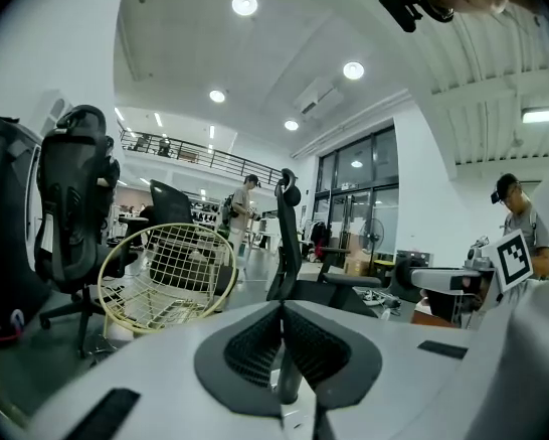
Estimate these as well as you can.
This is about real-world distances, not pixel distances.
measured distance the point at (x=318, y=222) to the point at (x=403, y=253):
3.025 m
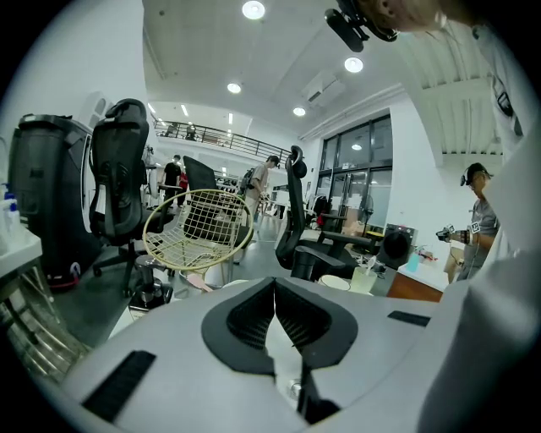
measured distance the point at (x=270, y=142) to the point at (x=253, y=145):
0.869 m
